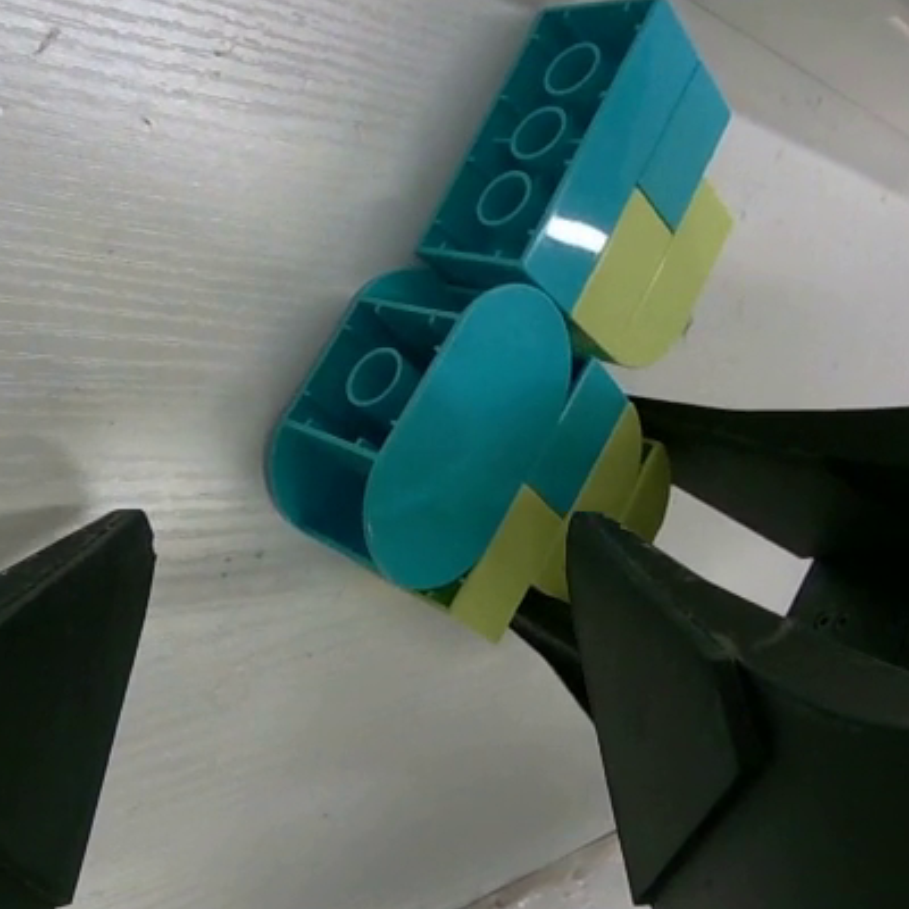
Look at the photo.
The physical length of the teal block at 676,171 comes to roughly 3 centimeters.
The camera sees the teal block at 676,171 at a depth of 19 centimeters.
